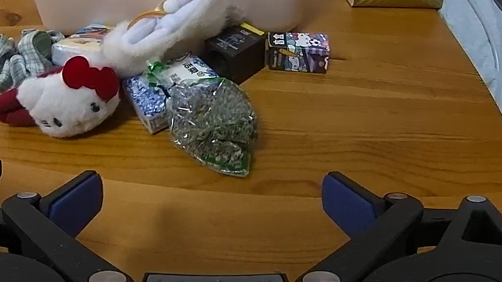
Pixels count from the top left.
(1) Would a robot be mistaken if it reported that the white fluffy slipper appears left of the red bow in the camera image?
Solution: yes
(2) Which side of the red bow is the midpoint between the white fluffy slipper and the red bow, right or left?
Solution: right
